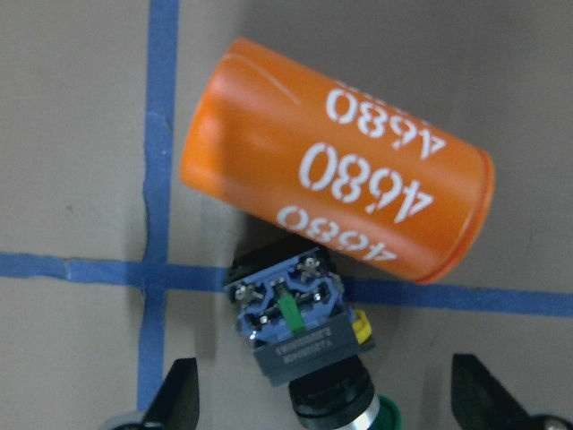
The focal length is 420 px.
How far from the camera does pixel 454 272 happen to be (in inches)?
6.32

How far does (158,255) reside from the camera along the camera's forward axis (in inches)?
6.11

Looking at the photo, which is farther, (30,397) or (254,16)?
(30,397)

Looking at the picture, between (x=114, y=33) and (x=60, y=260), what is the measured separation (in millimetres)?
84

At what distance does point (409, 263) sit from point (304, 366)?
48 mm

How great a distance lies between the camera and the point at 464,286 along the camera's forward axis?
0.530 ft

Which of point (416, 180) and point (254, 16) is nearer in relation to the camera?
point (416, 180)

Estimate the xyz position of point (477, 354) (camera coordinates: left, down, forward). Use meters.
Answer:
(-0.076, 0.056, 0.167)

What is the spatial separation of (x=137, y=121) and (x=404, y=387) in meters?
0.146

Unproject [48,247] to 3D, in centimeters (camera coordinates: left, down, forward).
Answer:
(8.9, 1.1, 15.3)

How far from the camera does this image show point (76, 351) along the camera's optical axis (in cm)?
16.2

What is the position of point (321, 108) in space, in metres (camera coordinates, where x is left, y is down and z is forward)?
(-0.008, -0.027, 0.104)

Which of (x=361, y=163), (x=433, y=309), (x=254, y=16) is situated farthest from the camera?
(x=433, y=309)

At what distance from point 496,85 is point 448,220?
7.0 centimetres

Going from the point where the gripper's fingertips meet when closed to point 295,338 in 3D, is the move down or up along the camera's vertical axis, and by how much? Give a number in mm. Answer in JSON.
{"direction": "up", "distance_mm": 19}

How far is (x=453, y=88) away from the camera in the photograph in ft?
0.482

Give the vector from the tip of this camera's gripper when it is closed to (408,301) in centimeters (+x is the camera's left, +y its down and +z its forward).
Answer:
(-3.4, -2.4, 0.2)

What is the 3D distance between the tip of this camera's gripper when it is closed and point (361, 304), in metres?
0.028

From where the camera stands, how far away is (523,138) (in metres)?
0.151

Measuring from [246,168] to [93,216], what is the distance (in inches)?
3.04

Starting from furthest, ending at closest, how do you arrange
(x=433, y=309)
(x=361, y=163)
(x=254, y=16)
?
(x=433, y=309) → (x=254, y=16) → (x=361, y=163)

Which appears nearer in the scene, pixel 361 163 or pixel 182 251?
pixel 361 163

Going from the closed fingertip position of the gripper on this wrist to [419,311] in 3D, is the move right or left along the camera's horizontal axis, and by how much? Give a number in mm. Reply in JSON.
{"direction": "right", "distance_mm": 39}

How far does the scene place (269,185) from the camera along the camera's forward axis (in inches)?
4.20

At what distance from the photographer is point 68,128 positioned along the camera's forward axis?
14.5 centimetres

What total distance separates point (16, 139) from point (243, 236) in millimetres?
86

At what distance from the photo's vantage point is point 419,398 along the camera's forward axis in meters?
0.170
